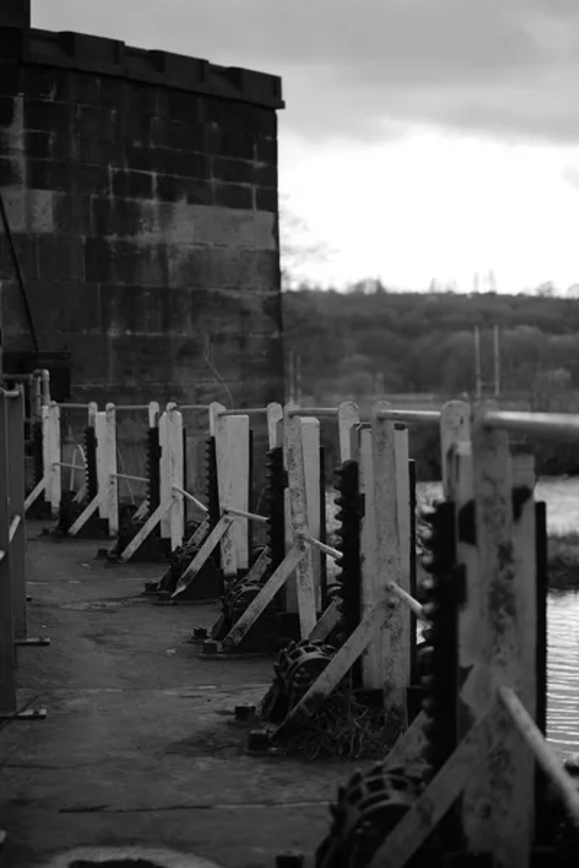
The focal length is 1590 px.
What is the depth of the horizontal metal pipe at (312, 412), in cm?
825.0
